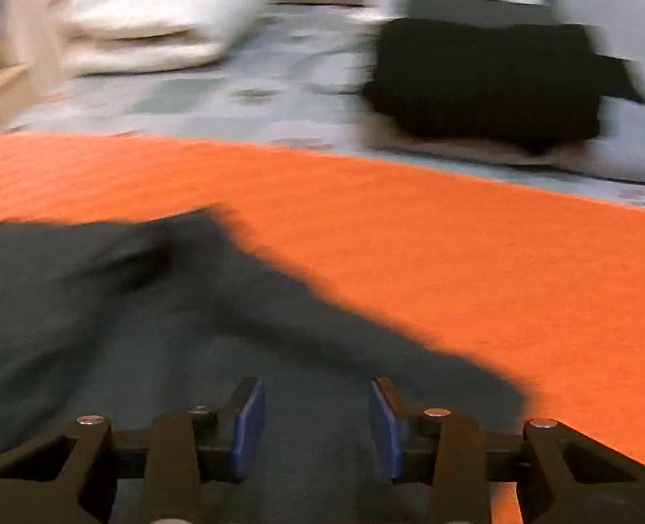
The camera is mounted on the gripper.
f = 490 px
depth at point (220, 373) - 242 millimetres
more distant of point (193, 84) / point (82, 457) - Point (193, 84)
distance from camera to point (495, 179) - 380 millimetres
